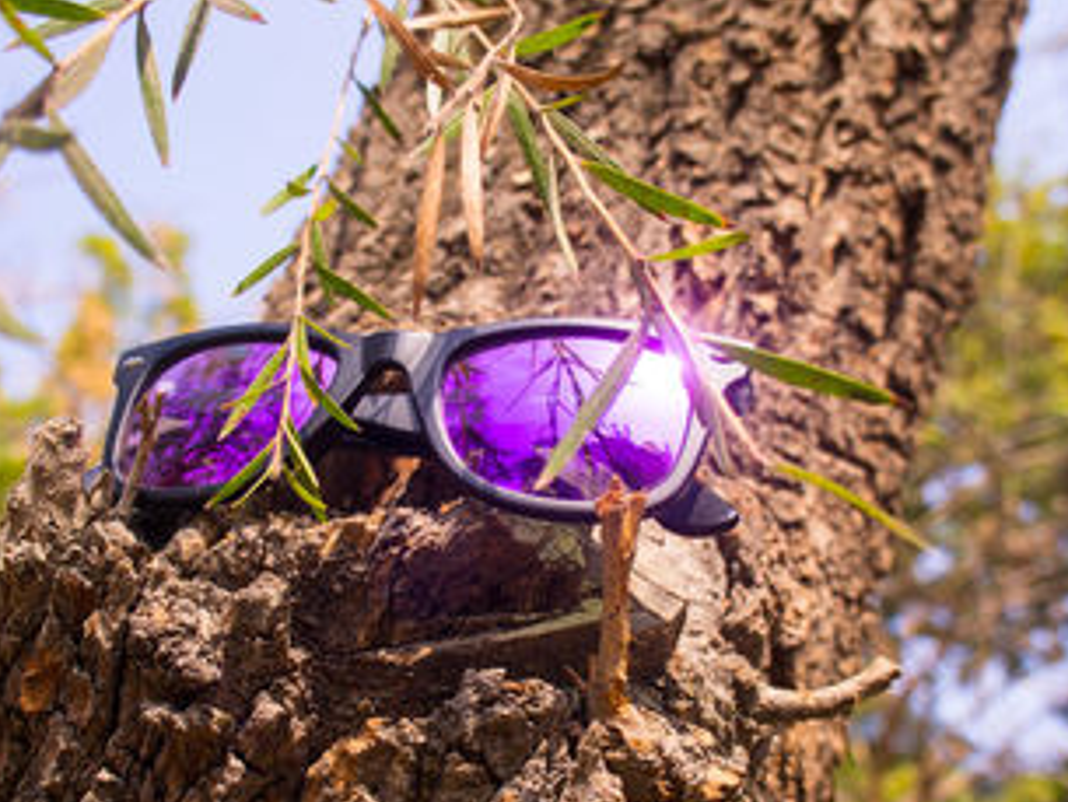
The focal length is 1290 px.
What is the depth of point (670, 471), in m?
0.304
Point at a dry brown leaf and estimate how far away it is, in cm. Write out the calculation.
Position in the image: (428, 225)
Edge pixels: (414, 316), (439, 138)
Size in the image = sqrt((439 - 414)^2 + (316 - 138)^2) = 180 px
Physical size ≈ 3.7 cm
Depth = focal length * physical size / size in the image = 1290 * 3.7 / 180 = 26.5 cm
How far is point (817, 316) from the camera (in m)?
0.392
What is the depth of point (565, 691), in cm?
27.5
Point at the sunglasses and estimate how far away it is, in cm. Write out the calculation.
Position in the image: (439, 411)
Edge pixels: (117, 404), (740, 404)
Size in the image = 740 - 117 = 623 px
Physical size ≈ 15.2 cm
Depth = focal length * physical size / size in the image = 1290 * 15.2 / 623 = 31.5 cm
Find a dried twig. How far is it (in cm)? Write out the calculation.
Position in the image: (614, 600)
Edge pixels: (607, 716), (621, 481)
Size in the image = sqrt((621 - 607)^2 + (716 - 481)^2) = 235 px
Physical size ≈ 4.8 cm
Depth = focal length * physical size / size in the image = 1290 * 4.8 / 235 = 26.3 cm
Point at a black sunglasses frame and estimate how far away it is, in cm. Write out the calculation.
Position in the image: (425, 411)
Edge pixels: (117, 376), (705, 439)
Size in the image = sqrt((705 - 117)^2 + (439 - 376)^2) = 591 px
Physical size ≈ 14.4 cm
Depth = focal length * physical size / size in the image = 1290 * 14.4 / 591 = 31.4 cm
